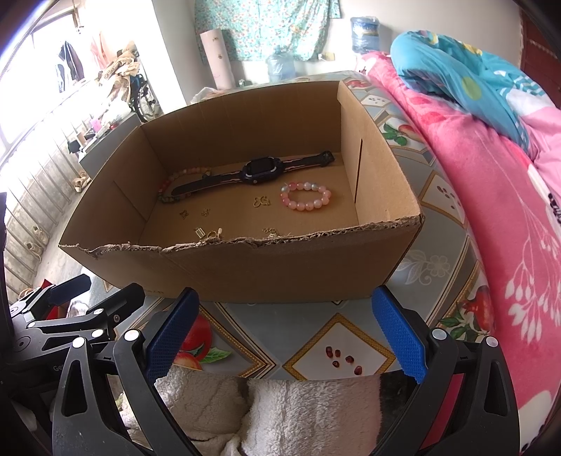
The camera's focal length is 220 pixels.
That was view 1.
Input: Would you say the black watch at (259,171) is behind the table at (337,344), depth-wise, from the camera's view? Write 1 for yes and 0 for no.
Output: 1
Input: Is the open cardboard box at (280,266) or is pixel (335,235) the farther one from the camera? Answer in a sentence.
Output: Looking at the open cardboard box at (280,266) and pixel (335,235), the one further back is the open cardboard box at (280,266).
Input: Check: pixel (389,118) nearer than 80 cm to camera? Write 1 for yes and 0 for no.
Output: 1
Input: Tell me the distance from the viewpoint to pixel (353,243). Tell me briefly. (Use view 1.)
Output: From the lens, pixel (353,243) is about 9.4 cm away.
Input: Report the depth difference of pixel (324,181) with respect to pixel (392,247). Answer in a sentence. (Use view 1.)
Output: The additional distance from the camera to pixel (324,181), beyond pixel (392,247), is 22.2 cm.
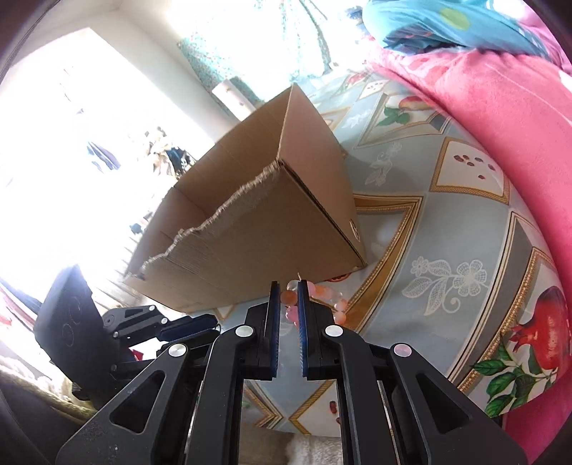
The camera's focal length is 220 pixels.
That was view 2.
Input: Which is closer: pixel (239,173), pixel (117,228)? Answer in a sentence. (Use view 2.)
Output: For pixel (239,173) versus pixel (117,228), closer to the camera is pixel (239,173).
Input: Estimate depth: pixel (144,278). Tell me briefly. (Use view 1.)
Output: Along the camera's viewing axis, pixel (144,278) is 14.5 cm out.
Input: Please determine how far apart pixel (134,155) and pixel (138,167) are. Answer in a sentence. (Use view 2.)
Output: Taking depth into account, pixel (134,155) and pixel (138,167) are 15.3 cm apart.
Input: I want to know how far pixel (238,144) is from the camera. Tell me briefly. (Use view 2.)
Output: Pixel (238,144) sits 30.9 cm from the camera.
